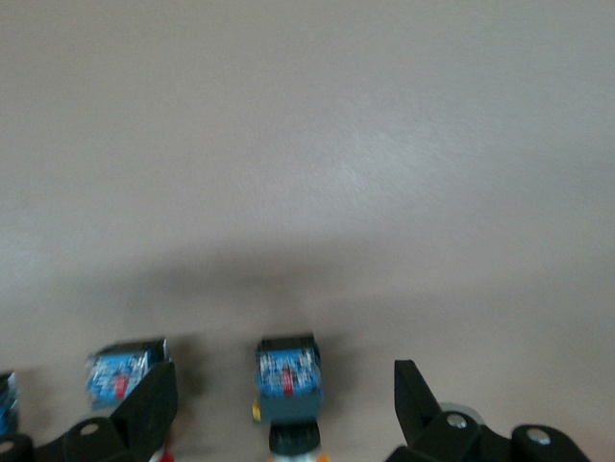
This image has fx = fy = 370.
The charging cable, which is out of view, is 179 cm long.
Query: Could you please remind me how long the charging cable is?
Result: It is 179 cm long.
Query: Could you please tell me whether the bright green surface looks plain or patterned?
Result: The surface is actually grey, and plain.
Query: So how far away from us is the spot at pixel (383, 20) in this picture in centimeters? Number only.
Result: 21.6
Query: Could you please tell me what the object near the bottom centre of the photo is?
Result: It looks like a small toy-like item with a black top and a shiny blue section with a red mark.
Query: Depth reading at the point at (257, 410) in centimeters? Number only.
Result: 20.9
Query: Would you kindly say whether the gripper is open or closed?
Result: It is open.
